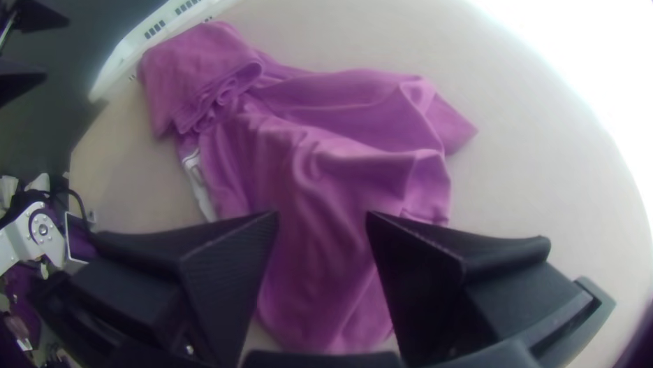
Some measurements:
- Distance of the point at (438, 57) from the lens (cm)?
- 21.7 centimetres
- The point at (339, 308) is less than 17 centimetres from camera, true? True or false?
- True
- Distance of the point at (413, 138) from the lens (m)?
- 0.155 metres
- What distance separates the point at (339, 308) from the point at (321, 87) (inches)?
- 6.0 inches
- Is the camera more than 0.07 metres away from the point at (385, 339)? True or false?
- True
